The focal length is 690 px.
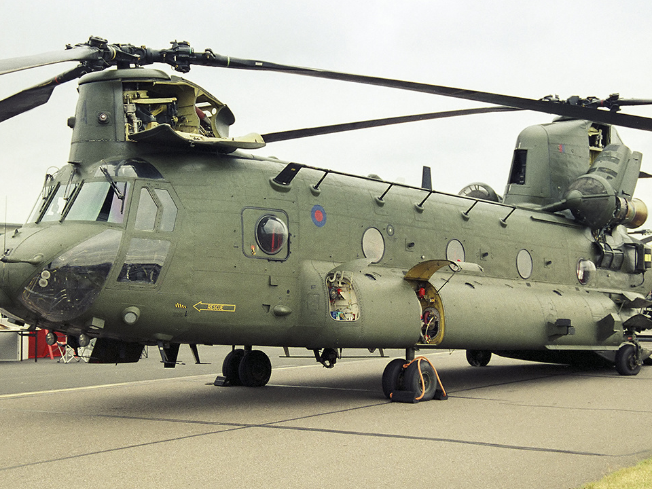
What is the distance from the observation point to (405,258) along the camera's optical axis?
1213 cm

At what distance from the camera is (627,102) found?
14165 mm

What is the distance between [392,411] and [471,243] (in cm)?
477

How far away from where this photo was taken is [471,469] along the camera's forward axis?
632 cm

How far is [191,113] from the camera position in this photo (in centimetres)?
1047

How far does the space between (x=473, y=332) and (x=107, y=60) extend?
726 centimetres

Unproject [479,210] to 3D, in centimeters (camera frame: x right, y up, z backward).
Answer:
(315, 70, -1418)

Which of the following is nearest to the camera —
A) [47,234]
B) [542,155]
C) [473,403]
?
[47,234]

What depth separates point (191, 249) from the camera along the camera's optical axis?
951 cm

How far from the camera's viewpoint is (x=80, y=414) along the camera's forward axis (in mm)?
9502

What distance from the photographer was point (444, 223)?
13.2 metres

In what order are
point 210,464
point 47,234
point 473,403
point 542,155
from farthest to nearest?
point 542,155, point 473,403, point 47,234, point 210,464

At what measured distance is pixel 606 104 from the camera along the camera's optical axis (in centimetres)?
1453

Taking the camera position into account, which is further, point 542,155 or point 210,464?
point 542,155

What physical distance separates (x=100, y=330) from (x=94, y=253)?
100cm

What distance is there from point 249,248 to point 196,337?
1.48 metres

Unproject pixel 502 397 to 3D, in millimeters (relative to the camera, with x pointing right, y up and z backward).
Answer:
(2921, -2538, -11450)

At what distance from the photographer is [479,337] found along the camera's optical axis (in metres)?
12.1

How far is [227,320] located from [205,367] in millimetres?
7449

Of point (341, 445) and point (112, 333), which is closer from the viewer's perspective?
point (341, 445)

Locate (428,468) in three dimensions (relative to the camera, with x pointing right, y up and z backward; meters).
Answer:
(0.95, -2.07, -6.39)

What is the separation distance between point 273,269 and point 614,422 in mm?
5073

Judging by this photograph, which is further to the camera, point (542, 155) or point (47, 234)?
point (542, 155)
